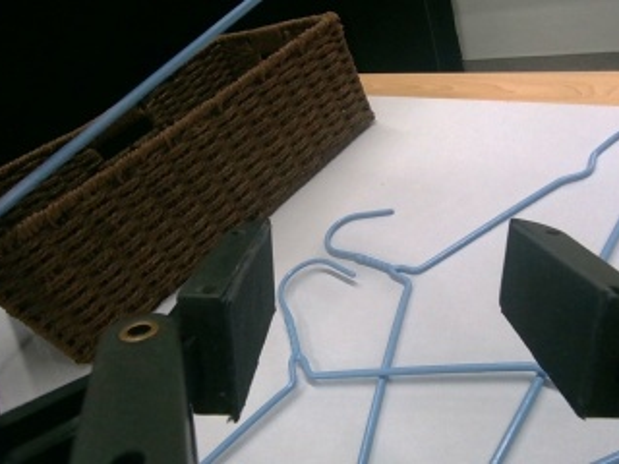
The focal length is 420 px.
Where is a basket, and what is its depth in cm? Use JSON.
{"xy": [163, 182], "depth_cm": 34.2}
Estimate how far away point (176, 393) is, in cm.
5.5
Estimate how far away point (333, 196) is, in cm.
39.8
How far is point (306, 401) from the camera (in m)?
0.25
